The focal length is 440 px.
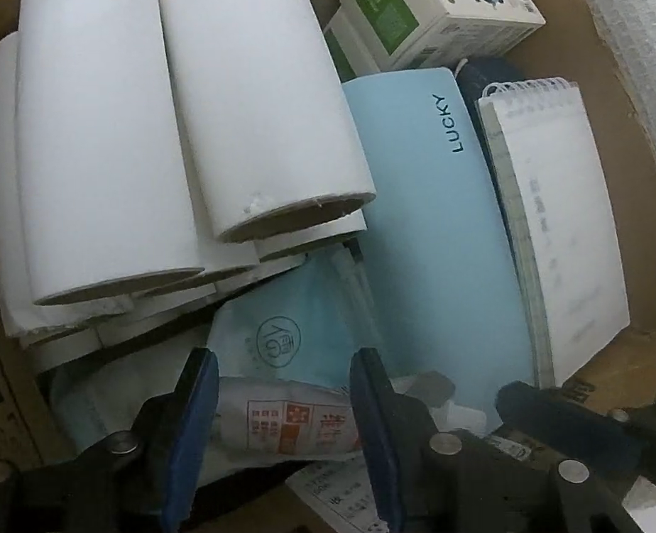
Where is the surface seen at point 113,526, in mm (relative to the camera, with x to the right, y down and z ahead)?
(-33, 42, 54)

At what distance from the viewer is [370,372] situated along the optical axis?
10.6 cm

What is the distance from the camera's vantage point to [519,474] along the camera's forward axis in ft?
0.236

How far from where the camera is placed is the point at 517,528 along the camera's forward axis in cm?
6.5

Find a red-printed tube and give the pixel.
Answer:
(282, 419)

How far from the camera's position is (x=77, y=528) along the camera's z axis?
0.170 ft

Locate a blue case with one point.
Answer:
(432, 231)

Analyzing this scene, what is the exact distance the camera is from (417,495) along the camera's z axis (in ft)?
0.226

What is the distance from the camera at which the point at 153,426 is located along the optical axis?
0.273 ft

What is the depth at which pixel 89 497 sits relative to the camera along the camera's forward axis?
0.059 meters

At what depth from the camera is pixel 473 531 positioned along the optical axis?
5.7cm
